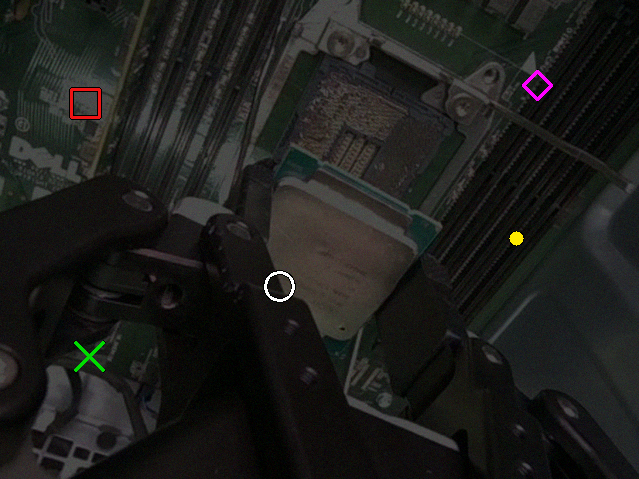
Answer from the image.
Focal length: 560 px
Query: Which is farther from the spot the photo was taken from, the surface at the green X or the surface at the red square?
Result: The surface at the green X.
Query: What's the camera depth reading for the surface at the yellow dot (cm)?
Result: Approx. 22.3 centimeters.
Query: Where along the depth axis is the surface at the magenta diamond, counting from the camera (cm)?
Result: Approx. 19.4 centimeters.
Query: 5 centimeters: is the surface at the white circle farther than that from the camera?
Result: Yes.
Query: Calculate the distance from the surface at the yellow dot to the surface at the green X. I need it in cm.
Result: Approx. 19.2 centimeters.
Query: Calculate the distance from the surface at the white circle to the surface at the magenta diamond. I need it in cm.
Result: Approx. 13.7 centimeters.
